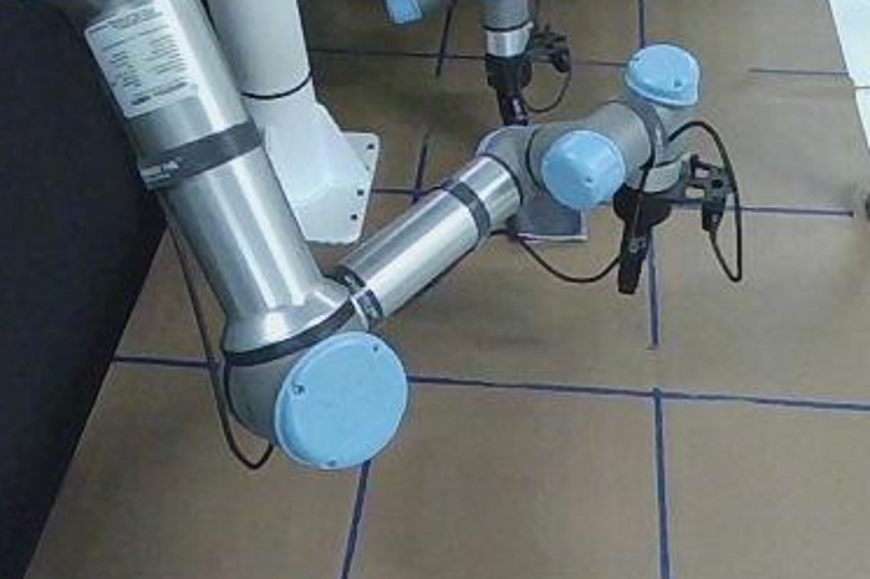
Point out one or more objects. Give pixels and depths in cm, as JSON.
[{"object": "pink towel with white edge", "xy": [539, 215], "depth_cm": 142.8}]
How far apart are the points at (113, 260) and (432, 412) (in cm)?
64.5
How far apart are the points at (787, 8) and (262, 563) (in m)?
1.56
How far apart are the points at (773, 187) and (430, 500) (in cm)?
84.0
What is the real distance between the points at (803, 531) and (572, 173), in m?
0.56
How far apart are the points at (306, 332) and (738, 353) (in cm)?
79.0
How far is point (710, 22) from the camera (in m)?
1.78
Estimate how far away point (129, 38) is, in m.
0.58
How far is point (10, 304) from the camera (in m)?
1.14
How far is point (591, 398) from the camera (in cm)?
123.3
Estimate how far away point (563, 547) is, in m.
1.10
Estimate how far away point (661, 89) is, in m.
0.88
